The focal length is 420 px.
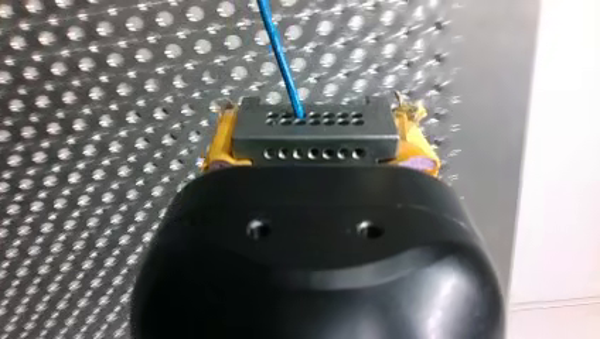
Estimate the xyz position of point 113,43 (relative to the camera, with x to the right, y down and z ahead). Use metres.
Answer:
(-0.122, -0.086, 0.281)

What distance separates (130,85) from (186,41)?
0.051 meters

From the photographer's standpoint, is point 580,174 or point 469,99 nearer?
point 469,99

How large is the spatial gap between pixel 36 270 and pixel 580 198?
967 millimetres

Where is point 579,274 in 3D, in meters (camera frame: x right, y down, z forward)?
(0.660, 0.238, 1.000)

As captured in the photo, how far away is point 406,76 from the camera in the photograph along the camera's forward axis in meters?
0.285

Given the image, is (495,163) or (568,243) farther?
(568,243)

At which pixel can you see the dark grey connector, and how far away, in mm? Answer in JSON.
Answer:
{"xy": [312, 146], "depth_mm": 121}

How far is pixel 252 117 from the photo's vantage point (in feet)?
0.420

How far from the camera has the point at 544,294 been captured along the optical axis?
3.381 ft

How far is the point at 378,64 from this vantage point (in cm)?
28.2

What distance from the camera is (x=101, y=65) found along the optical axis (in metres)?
0.288

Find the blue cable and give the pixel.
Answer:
(279,48)

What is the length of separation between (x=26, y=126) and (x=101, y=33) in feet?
0.313

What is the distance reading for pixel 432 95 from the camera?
0.291 metres

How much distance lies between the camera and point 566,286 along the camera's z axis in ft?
3.330

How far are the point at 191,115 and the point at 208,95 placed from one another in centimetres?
2.0

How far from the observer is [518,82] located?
28.5cm

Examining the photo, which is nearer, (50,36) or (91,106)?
(50,36)
